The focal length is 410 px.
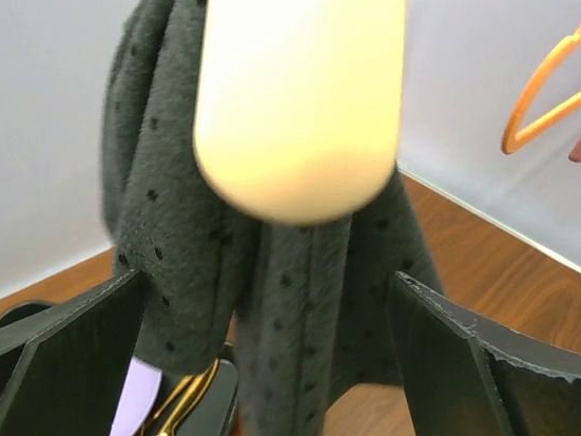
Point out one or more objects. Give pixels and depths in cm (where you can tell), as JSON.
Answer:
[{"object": "purple plate", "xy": [134, 408], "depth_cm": 44.6}, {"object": "hanging skirt", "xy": [291, 308]}]

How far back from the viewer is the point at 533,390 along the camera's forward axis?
64 millimetres

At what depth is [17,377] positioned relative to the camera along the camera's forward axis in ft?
0.256

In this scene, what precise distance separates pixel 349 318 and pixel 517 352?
3.10 inches

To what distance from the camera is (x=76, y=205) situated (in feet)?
1.971

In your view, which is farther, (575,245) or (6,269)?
(575,245)

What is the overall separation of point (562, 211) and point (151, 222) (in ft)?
2.442

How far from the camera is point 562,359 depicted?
75 millimetres

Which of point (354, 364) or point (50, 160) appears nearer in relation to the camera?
point (354, 364)

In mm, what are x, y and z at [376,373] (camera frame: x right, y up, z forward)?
(34, -61, 162)

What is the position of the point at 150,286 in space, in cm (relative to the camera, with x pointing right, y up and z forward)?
(-4.8, -2.3, 13.9)

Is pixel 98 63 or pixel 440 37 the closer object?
pixel 98 63

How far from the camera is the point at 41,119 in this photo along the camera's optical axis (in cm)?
51.4

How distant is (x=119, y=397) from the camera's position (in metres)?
0.128

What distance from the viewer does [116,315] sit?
0.407 feet

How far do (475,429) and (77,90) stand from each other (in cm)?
57.8

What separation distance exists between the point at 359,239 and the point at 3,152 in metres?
0.534

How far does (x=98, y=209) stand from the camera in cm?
62.6
